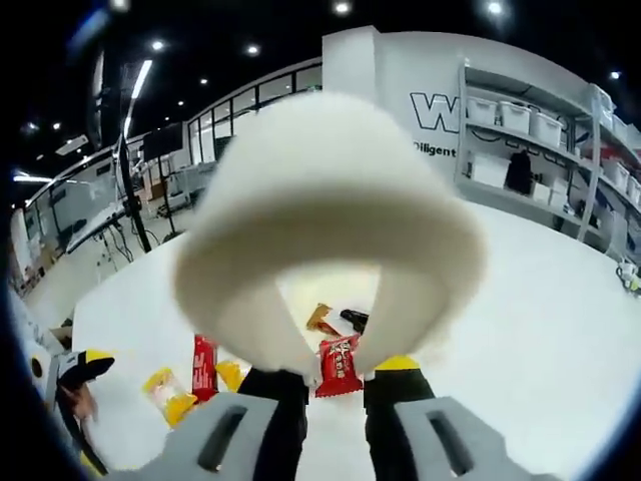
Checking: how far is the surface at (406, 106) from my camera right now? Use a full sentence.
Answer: Measured from the camera, the surface at (406, 106) is 6.2 feet away.
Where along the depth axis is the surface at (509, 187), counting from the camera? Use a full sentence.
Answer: The distance from the camera to the surface at (509, 187) is 4.8 feet.
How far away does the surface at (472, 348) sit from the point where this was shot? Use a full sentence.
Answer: Relative to the camera, the surface at (472, 348) sits at a depth of 0.7 feet.
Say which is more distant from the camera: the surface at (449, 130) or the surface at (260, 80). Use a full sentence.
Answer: Of the surface at (449, 130) and the surface at (260, 80), the more remote from the camera is the surface at (260, 80).
